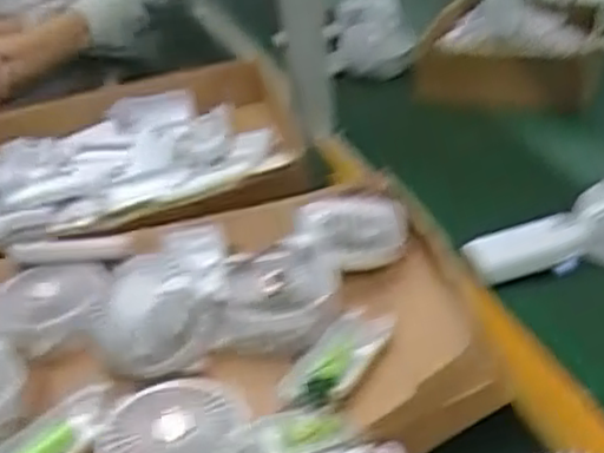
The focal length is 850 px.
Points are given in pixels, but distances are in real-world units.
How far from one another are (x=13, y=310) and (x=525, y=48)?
2.201 feet

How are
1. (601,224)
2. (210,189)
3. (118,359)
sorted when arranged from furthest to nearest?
1. (210,189)
2. (601,224)
3. (118,359)

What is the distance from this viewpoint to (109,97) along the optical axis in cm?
107.0

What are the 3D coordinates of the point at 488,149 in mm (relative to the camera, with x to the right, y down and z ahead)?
(244, -101, 1104)

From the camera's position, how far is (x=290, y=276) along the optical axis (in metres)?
0.64

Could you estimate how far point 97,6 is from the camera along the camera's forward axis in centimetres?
125.5

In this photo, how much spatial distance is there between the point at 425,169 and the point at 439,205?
54 millimetres

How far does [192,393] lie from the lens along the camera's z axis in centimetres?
56.2

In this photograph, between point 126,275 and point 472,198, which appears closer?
point 126,275

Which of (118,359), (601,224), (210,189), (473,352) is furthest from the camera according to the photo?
(210,189)

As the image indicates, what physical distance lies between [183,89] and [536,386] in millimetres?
630

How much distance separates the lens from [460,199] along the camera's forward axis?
113.8cm

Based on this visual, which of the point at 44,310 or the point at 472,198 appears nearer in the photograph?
the point at 44,310

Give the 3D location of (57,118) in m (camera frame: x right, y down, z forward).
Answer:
(-0.302, -0.133, 1.061)

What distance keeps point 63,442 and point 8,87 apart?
0.60m

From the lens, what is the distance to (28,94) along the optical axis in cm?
106.5

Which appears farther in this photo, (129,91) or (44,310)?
(129,91)

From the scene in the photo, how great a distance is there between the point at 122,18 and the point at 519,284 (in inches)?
30.51

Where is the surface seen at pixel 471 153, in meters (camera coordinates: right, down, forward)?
(0.223, -0.095, 1.116)

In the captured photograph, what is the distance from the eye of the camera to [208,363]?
0.64m

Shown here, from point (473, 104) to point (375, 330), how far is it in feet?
1.77

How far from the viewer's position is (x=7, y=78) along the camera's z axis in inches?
41.45

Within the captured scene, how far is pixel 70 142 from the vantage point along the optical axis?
987 mm
